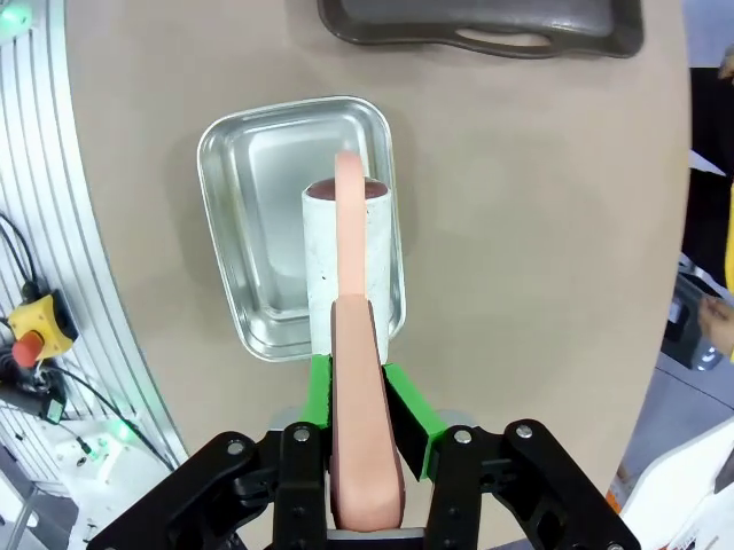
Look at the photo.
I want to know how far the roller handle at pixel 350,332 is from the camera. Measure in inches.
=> about 5.9 inches
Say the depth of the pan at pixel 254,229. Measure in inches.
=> about 12.7 inches
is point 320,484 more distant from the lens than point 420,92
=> no
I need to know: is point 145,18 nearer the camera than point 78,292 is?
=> yes
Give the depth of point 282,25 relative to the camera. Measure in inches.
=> about 10.5 inches
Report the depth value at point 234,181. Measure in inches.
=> about 12.0 inches
